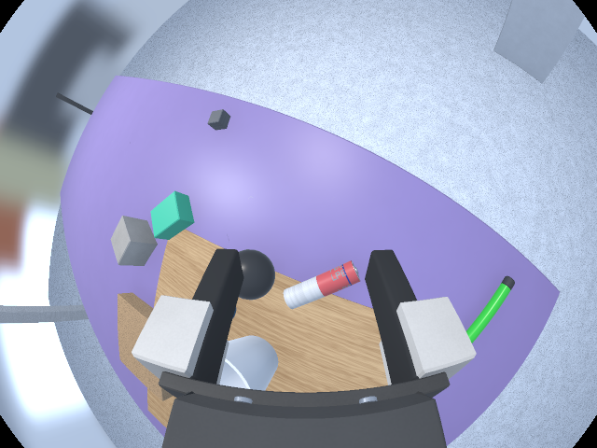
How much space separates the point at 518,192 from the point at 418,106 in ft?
1.980

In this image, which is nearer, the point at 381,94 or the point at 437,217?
the point at 437,217

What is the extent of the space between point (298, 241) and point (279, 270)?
0.037m

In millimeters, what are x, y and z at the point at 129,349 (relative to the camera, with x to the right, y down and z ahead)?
(-280, 207, 246)

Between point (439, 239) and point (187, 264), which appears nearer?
point (439, 239)

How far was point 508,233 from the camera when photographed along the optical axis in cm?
61.3

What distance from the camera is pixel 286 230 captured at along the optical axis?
229 millimetres

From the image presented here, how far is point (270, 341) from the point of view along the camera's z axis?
214mm

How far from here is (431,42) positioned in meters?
0.813

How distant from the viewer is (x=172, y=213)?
0.246 meters

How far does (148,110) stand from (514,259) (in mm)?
678

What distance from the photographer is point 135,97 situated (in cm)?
42.7

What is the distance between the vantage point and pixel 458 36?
758 millimetres

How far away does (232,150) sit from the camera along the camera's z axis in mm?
268

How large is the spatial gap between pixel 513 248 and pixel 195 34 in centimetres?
286.4

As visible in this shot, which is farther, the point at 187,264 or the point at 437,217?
the point at 187,264

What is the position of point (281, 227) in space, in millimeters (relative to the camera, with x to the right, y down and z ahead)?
(-18, 3, 231)

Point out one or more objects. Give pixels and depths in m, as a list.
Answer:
- block [172, 216]: 0.245 m
- battery [322, 286]: 0.187 m
- marker [491, 308]: 0.141 m
- ball [256, 274]: 0.184 m
- box [129, 333]: 0.248 m
